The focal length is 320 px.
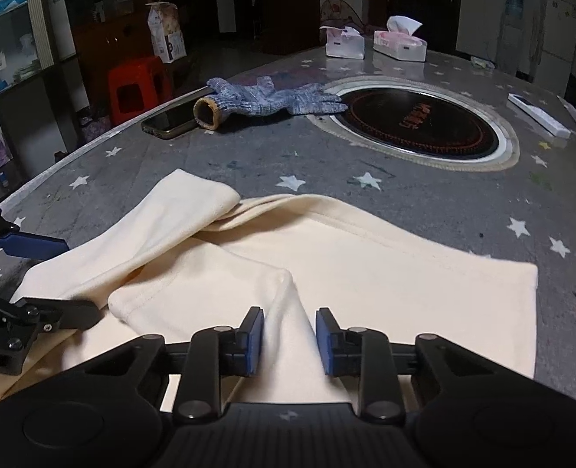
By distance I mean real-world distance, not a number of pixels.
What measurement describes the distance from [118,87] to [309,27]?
9.235ft

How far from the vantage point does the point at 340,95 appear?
0.448 meters

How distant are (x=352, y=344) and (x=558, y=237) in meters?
0.257

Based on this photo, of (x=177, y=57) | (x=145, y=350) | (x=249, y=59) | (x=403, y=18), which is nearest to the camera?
(x=145, y=350)

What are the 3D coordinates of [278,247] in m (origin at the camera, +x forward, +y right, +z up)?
(0.211, -0.006, -0.009)

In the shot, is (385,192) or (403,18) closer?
(385,192)

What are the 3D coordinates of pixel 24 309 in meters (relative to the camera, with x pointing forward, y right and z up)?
(0.119, -0.133, -0.037)

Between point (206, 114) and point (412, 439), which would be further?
point (206, 114)

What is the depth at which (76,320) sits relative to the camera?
141 millimetres

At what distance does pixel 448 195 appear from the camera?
0.854ft

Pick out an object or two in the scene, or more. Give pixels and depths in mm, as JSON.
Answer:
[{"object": "red stool", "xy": [137, 84], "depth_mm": 1610}]

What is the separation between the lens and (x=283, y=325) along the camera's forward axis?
0.148 meters

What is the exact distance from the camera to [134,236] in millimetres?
193

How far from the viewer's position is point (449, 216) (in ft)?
0.785

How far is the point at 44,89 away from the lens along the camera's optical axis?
130.4cm

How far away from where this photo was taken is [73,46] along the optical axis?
4.336ft

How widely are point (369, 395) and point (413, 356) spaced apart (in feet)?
0.106

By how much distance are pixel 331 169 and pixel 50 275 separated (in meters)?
0.250
